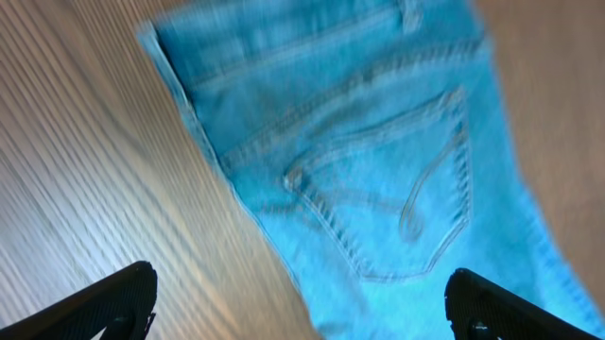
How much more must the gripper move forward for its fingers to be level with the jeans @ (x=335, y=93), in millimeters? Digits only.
170

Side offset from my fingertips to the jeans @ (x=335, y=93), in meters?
right 0.025

